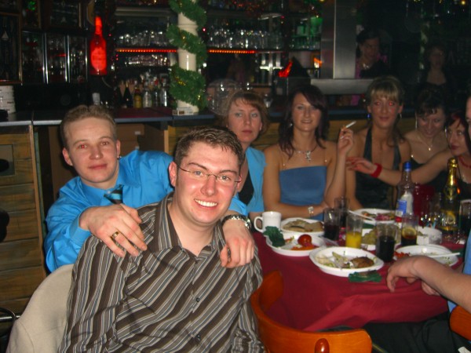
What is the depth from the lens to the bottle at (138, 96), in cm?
517.8
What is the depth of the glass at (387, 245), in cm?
187.9
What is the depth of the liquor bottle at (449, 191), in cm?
212.4
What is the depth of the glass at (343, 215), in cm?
237.9
